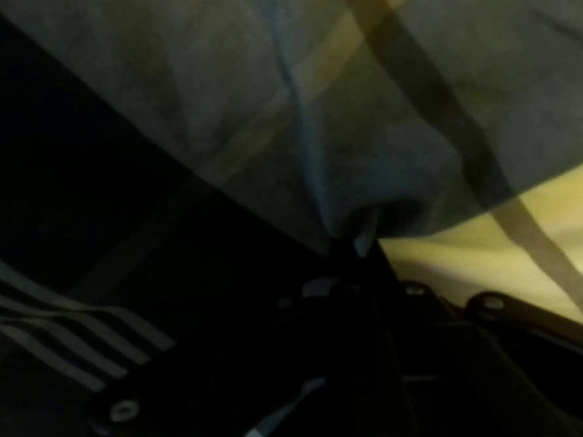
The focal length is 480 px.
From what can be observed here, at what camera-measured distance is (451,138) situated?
14.8cm

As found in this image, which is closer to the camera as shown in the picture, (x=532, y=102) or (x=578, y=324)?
(x=578, y=324)

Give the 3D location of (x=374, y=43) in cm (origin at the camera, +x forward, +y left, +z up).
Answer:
(13.5, -2.3, 4.9)

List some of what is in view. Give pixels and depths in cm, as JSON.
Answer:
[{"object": "duvet", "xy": [210, 73], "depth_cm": 13.5}]

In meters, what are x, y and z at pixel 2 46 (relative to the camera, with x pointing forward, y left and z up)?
(0.130, 0.081, 0.048)

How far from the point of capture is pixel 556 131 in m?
0.147

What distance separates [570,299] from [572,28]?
0.301ft

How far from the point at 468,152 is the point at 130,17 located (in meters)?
0.106

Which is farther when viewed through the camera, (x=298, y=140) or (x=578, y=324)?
(x=298, y=140)

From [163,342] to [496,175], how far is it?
0.129 meters

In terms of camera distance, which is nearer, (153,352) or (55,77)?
(55,77)

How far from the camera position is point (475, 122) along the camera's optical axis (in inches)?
5.78

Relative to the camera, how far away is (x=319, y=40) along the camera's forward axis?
13.2 centimetres

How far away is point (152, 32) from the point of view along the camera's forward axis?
13.0 cm

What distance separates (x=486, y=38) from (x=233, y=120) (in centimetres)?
7.4

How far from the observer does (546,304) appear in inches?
6.81

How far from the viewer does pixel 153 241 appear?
0.158m

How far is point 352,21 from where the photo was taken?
132 mm
